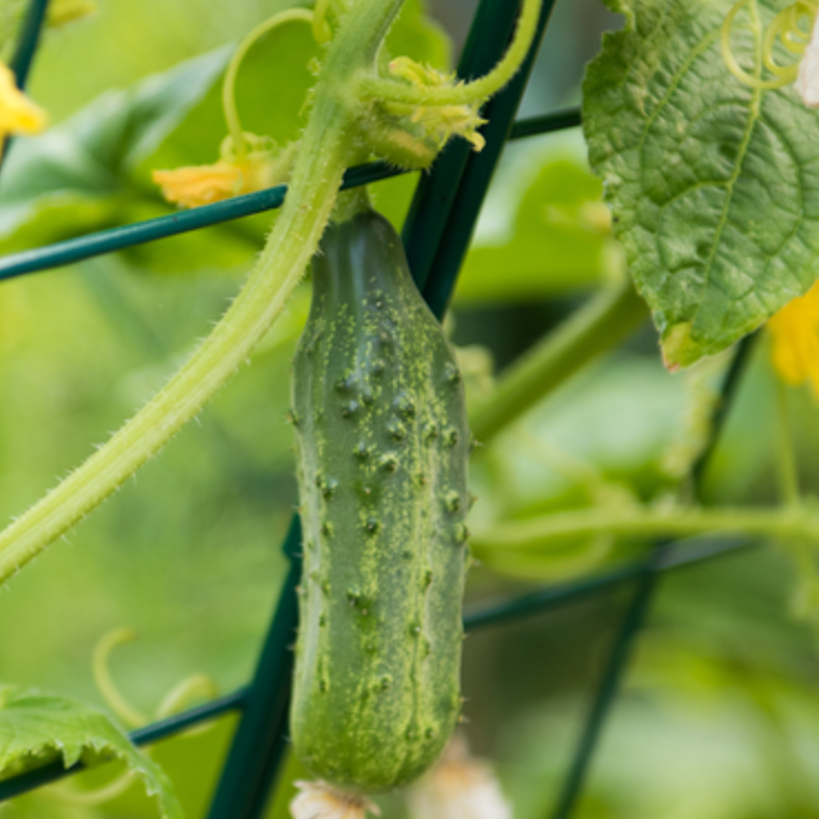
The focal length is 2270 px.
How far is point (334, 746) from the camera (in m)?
0.34
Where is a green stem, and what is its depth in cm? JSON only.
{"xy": [669, 524], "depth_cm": 45.9}
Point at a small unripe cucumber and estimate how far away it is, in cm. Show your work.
Pixel: (378, 520)
Edge pixels: (373, 214), (378, 791)
Size in the image = sqrt((378 - 373)^2 + (791 - 214)^2) = 577 px
True size: about 8.7 cm
Depth = focal length * true size / size in the image = 2270 * 8.7 / 577 = 34.2 cm
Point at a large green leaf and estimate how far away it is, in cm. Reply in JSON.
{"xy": [749, 149], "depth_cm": 36.4}
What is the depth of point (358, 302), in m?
0.34
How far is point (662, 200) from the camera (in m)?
0.36
